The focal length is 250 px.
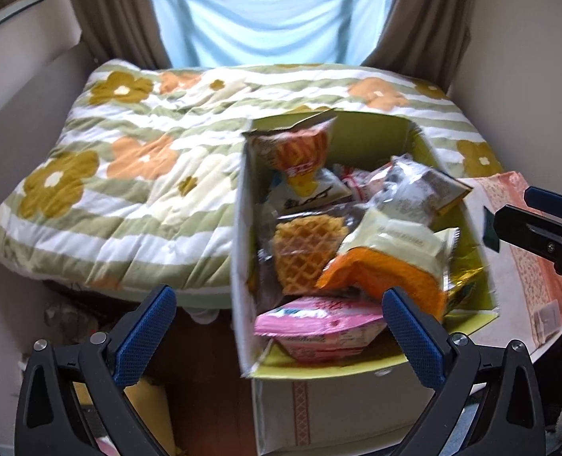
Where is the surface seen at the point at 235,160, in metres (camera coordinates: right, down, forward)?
(-0.133, -0.196, 0.691)

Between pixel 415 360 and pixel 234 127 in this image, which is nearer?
pixel 415 360

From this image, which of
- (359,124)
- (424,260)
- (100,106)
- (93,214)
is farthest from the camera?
(100,106)

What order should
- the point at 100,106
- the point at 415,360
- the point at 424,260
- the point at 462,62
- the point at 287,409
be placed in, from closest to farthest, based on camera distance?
the point at 415,360 < the point at 424,260 < the point at 287,409 < the point at 100,106 < the point at 462,62

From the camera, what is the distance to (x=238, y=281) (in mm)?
199

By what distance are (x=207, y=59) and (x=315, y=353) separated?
159.1 centimetres

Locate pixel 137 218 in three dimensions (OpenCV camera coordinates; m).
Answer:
(-0.388, -0.023, 0.584)

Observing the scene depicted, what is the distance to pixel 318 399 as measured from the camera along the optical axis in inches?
9.49

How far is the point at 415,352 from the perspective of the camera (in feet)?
0.244

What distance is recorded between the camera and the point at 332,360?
20.0 centimetres

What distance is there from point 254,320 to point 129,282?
47.2 centimetres

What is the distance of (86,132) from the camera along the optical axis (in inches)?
25.03

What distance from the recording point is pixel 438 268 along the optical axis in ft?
0.574

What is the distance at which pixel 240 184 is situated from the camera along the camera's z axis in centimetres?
25.0

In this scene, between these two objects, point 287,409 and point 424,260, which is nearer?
point 424,260

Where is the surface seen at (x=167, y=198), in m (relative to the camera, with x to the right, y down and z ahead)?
(-0.319, -0.081, 0.636)

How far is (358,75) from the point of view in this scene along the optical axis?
0.980 m

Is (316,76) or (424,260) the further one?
(316,76)

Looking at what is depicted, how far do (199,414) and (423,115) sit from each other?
1.579m

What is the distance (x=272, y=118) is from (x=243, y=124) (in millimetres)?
540

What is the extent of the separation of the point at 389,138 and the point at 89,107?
41.81 inches

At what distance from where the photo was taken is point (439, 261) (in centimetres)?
17.7

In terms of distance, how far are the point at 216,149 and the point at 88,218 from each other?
449mm
